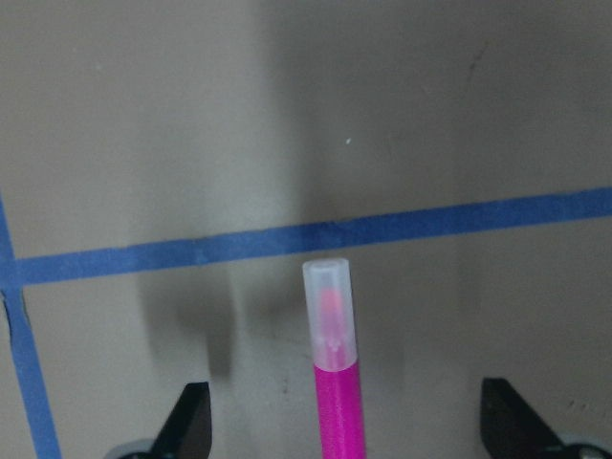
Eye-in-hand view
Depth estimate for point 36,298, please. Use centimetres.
16.3 centimetres.

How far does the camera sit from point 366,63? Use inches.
5.8 inches from the camera.

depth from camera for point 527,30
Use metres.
0.143 metres, roughly.

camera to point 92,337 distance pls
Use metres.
It's roughly 0.165 metres from the lens.

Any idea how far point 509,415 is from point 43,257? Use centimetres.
About 16.2 centimetres, straight-line.

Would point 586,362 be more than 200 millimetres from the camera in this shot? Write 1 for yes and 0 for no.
0

